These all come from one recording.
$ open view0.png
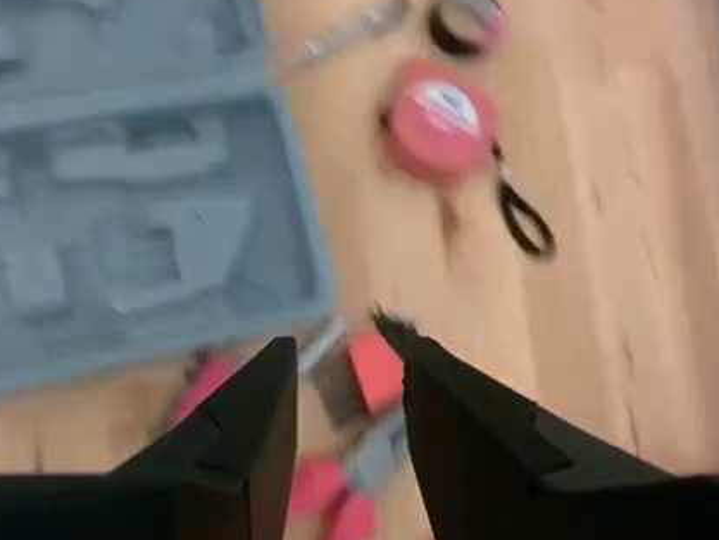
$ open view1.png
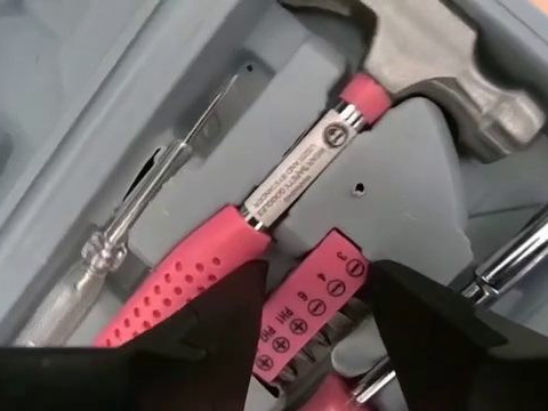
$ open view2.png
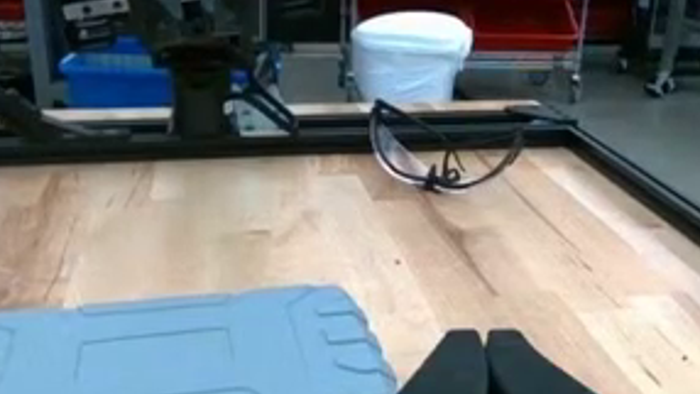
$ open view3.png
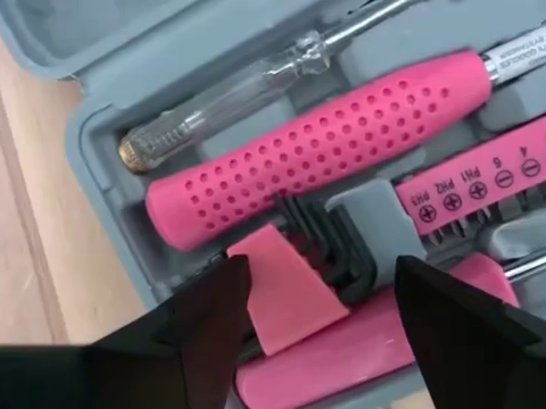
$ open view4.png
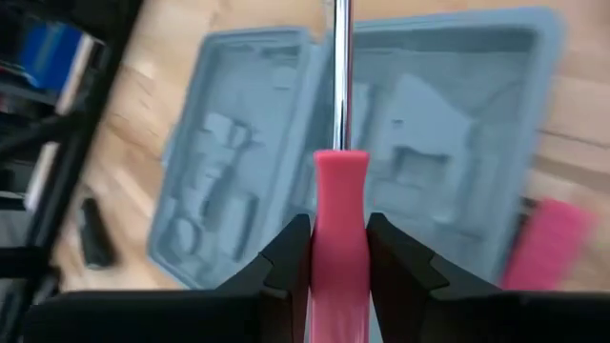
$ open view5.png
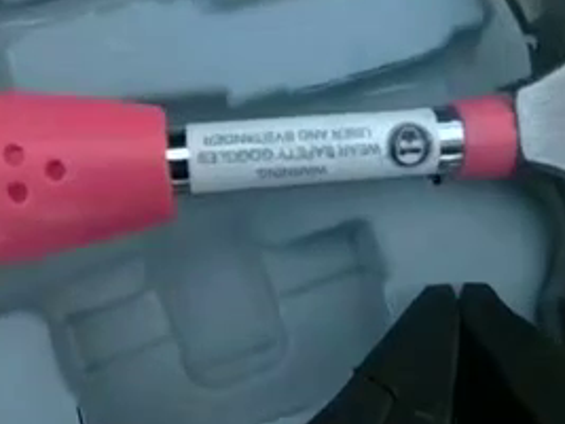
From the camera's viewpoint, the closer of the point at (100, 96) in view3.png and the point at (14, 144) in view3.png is the point at (100, 96) in view3.png.
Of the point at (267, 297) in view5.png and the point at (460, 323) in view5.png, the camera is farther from the point at (267, 297) in view5.png.
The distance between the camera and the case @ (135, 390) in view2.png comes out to 13 in.
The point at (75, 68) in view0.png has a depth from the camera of 10 in.
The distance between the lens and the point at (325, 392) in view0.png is 11 in.
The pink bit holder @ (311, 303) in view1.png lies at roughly 4 in from the camera.
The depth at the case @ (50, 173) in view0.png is 9 in.
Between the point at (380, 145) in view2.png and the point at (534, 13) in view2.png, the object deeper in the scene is the point at (534, 13) in view2.png.
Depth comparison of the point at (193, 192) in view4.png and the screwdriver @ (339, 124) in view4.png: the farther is the point at (193, 192) in view4.png.
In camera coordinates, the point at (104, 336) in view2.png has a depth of 15 in.
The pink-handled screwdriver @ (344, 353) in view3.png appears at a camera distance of 4 in.
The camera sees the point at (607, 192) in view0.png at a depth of 14 in.
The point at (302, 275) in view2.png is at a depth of 21 in.
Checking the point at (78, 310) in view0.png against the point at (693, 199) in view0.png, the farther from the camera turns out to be the point at (693, 199) in view0.png.
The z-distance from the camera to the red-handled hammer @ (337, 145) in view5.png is 4 in.
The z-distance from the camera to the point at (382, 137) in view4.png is 7 in.
